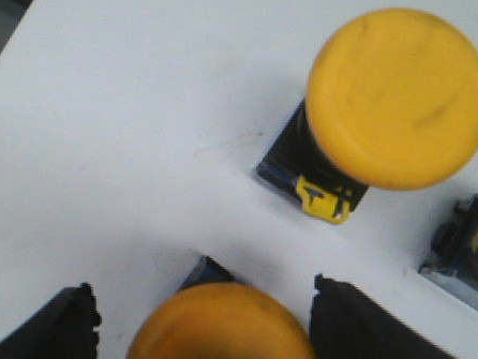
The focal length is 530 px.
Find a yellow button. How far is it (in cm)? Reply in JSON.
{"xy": [400, 95], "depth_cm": 11.0}
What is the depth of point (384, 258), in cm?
18.3
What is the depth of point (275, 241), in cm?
18.1
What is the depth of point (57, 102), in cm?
18.1
